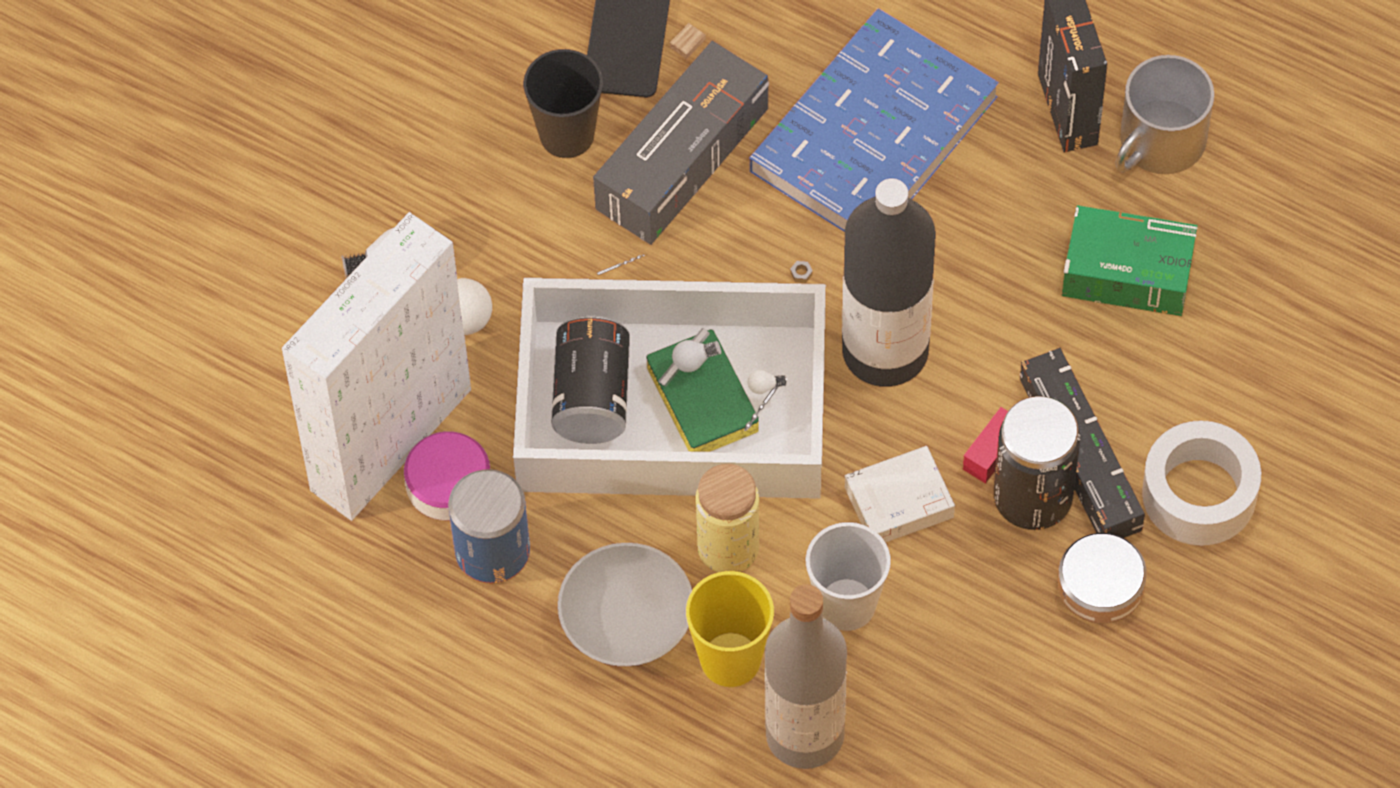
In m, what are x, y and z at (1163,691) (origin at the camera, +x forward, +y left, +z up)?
(4.528, -0.448, -0.287)

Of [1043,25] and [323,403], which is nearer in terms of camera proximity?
[323,403]

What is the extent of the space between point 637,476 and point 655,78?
478 mm

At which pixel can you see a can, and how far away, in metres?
(489,526), 4.500 metres

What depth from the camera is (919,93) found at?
4.81 metres

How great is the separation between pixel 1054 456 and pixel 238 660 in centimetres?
81.7

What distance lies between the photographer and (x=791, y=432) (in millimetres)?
4662

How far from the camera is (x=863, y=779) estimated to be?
4.49 meters

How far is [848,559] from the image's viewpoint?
179.34 inches

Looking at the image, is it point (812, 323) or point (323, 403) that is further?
point (812, 323)

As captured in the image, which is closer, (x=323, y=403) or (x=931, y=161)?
(x=323, y=403)

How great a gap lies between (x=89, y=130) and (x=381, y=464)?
52.3 centimetres

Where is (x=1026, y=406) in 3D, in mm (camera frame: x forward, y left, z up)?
(4510, -314, -12)

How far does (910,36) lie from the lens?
484.6 centimetres

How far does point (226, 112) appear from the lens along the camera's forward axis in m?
4.85

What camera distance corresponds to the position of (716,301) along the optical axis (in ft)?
15.34

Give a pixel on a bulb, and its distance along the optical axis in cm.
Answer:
(764, 381), 462.8 cm

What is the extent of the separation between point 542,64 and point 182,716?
30.18 inches

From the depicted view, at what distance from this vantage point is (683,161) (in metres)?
4.73
